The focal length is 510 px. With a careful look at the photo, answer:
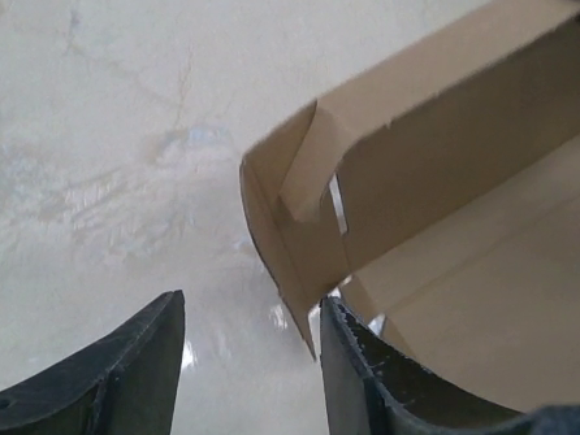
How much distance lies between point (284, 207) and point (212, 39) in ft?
0.62

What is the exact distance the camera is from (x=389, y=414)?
69mm

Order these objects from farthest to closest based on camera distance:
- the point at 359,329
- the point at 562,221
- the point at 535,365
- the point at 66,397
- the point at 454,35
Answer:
1. the point at 562,221
2. the point at 535,365
3. the point at 454,35
4. the point at 359,329
5. the point at 66,397

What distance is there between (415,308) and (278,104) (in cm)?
15.2

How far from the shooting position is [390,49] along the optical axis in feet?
1.10

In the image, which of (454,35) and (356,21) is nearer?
(454,35)

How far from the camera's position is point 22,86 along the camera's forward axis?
1.109ft

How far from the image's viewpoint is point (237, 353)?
28.0cm

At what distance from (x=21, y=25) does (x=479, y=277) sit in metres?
0.35

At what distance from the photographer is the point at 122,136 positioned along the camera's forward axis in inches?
12.73

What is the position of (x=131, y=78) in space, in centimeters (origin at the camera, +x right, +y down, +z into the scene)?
(-10.6, -9.3, 33.6)

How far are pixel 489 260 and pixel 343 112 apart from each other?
0.16 meters

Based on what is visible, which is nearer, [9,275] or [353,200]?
[353,200]

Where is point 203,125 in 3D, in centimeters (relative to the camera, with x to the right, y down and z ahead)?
(-5.5, -5.9, 32.4)

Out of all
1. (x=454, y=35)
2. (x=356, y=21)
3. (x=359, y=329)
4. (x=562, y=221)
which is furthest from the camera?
(x=356, y=21)

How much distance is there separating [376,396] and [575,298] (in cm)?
25.1

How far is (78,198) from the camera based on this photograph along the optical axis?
1.021ft

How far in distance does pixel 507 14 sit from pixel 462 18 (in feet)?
0.05

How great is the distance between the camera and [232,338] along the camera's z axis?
283 millimetres

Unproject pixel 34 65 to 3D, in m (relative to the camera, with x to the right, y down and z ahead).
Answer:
(-0.175, -0.104, 0.342)

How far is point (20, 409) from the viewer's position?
2.72 inches

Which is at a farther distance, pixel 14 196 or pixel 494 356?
pixel 14 196

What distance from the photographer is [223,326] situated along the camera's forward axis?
0.933 ft
